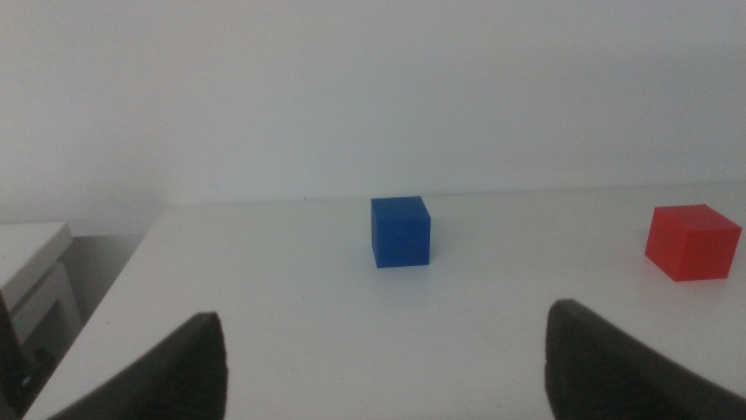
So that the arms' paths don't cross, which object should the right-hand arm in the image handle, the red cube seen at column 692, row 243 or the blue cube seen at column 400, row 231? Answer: The red cube.
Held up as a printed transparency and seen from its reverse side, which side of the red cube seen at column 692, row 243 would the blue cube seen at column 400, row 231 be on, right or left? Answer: Right.
